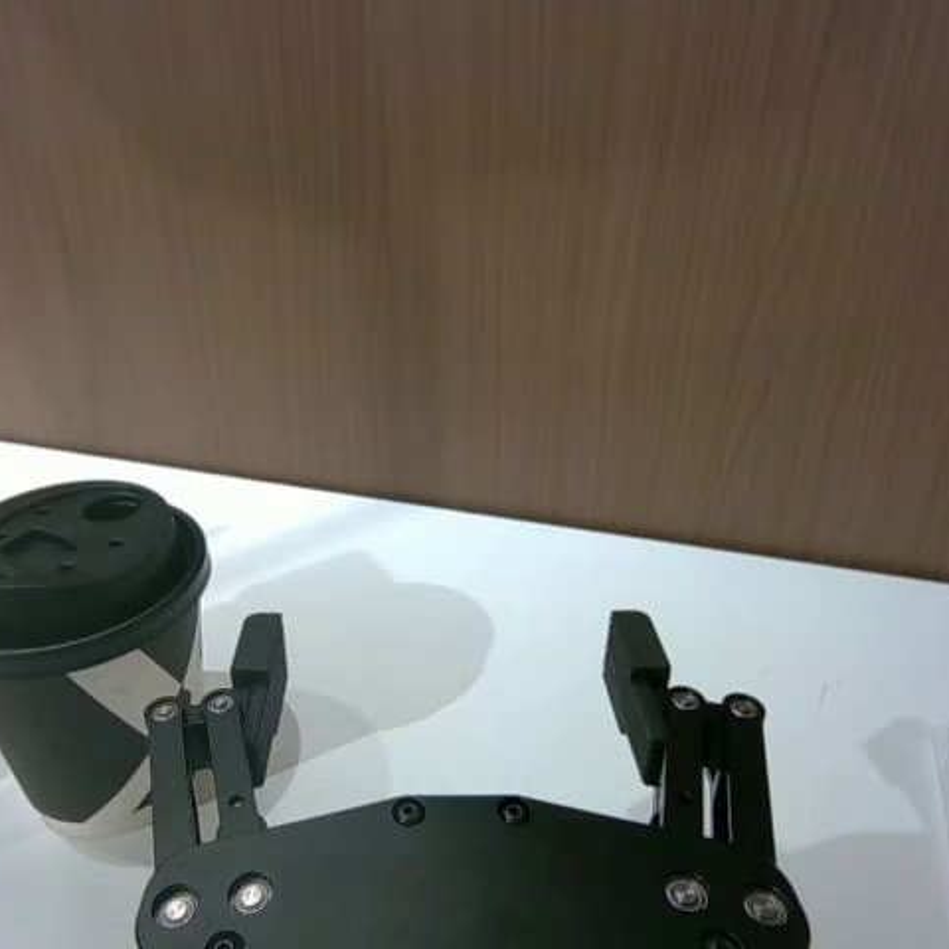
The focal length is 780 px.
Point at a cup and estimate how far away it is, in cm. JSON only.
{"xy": [58, 598], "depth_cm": 22.3}
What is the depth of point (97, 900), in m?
0.25
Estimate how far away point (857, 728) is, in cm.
31.4
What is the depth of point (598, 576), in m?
0.41
